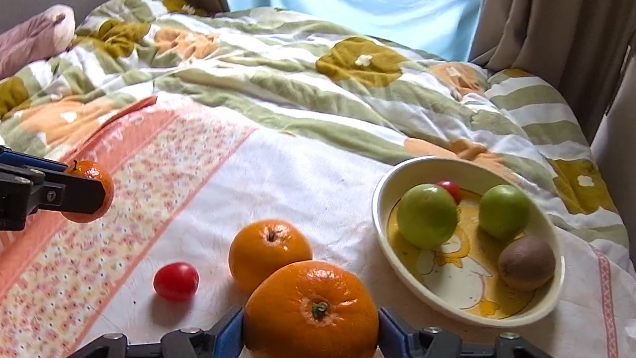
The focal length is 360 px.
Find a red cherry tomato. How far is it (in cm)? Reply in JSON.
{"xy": [175, 281], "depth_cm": 24.7}
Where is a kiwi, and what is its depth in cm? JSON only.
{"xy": [526, 262], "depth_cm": 25.9}
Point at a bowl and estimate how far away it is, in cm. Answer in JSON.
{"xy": [468, 290], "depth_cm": 27.7}
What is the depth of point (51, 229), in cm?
28.8
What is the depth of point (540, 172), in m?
0.670
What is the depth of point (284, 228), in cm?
25.3
